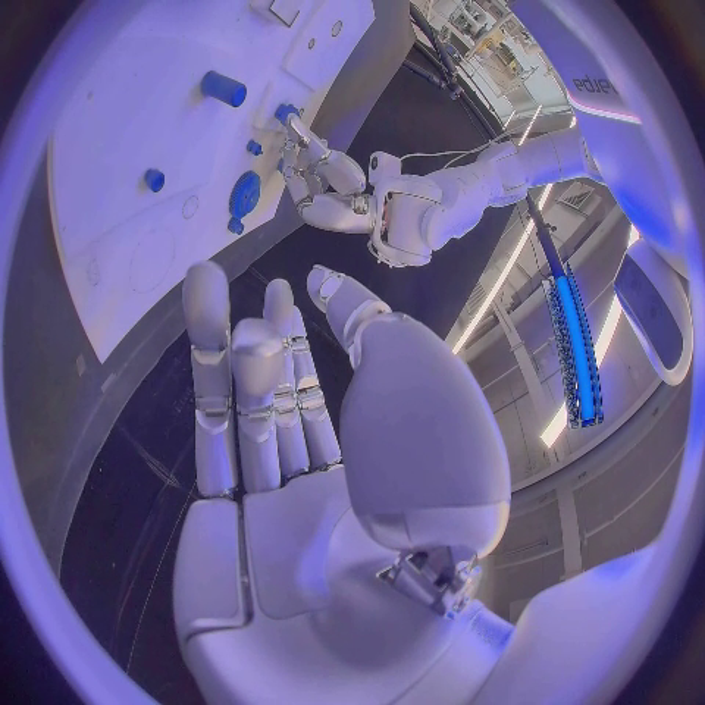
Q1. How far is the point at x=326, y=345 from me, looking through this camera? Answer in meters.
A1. 1.022

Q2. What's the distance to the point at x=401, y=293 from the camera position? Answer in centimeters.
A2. 116.3

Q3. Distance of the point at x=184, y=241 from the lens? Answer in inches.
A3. 6.8

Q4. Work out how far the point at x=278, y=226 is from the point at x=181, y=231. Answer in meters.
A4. 0.348

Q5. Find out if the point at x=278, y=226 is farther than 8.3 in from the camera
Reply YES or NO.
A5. YES

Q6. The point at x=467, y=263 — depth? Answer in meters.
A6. 1.123

